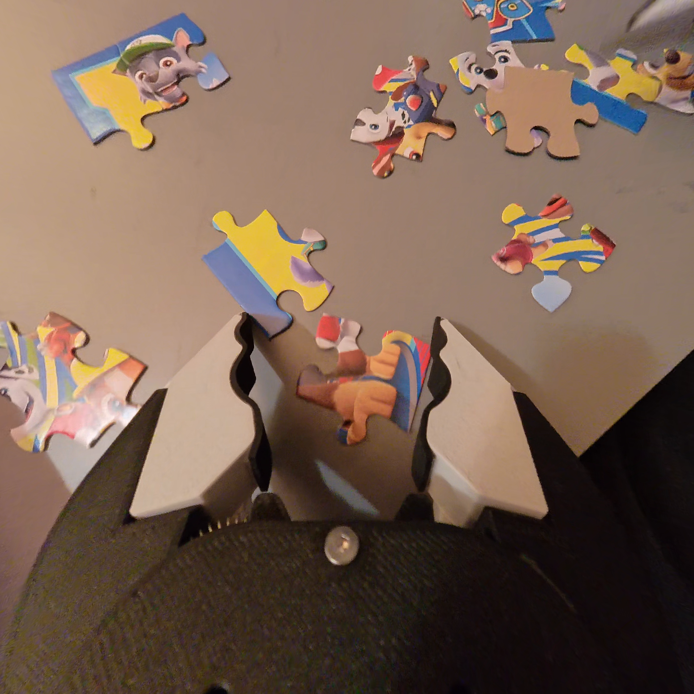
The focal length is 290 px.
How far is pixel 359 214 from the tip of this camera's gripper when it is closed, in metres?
0.061

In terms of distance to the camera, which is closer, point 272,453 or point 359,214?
point 272,453

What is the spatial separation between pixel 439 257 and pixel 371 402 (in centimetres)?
8.7

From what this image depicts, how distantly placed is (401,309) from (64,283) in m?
0.174

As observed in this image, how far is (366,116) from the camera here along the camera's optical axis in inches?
6.83

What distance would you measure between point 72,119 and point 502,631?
0.279 m

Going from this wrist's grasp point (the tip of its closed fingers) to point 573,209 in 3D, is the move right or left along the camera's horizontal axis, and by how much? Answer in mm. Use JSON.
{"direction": "right", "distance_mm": 129}

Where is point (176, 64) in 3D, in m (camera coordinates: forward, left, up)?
(0.176, 0.103, 0.171)

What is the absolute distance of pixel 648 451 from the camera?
0.144 m

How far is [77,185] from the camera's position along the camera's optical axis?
160mm

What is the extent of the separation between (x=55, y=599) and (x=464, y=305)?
6.50 inches

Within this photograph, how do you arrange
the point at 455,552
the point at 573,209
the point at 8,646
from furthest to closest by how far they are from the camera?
1. the point at 573,209
2. the point at 8,646
3. the point at 455,552

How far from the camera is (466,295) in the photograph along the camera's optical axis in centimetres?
15.5

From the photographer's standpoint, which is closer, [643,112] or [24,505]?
[24,505]

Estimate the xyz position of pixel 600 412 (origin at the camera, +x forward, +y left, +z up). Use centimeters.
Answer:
(14.5, -12.6, -3.2)

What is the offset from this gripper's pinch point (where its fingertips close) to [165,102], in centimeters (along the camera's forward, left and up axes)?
(1.8, 10.7, 12.9)

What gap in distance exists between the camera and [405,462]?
139 mm

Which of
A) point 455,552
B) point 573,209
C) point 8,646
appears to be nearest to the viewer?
point 455,552

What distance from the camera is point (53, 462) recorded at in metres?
0.133

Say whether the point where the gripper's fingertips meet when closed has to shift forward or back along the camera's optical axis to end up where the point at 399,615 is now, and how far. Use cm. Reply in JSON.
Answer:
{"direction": "back", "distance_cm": 11.0}

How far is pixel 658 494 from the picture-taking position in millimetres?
140

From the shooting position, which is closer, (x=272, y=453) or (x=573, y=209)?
(x=272, y=453)

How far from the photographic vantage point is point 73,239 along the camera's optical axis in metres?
0.154

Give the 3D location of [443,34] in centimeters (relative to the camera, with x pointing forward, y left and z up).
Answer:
(18.8, -6.2, 20.2)

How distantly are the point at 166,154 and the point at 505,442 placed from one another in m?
0.217

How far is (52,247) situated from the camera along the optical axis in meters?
0.153
